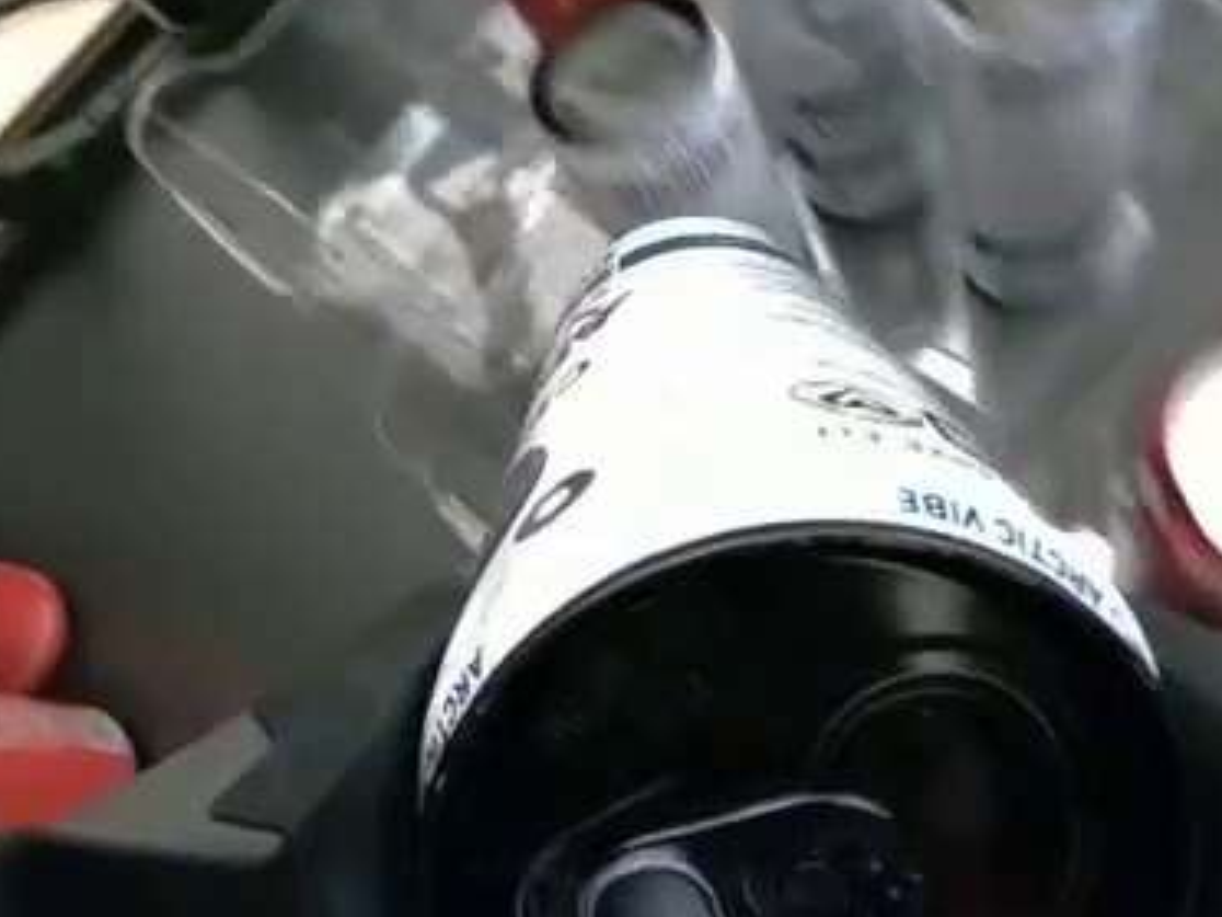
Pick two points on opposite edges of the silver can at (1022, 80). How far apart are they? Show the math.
Real span ≈ 5.4 cm
Opposite edges: (940, 88), (1152, 68)
Apparent span = sqrt((1152 - 940)^2 + (88 - 68)^2) = 213 px
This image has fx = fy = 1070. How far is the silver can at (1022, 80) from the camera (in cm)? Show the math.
Depth = focal length * real span / apparent span = 1070 * 5.4 / 213 = 27.1 cm
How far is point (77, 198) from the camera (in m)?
0.577
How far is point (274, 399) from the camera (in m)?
0.495
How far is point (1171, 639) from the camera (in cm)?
7.9
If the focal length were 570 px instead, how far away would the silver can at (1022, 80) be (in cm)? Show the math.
Depth = focal length * real span / apparent span = 570 * 5.4 / 213 = 14.5 cm
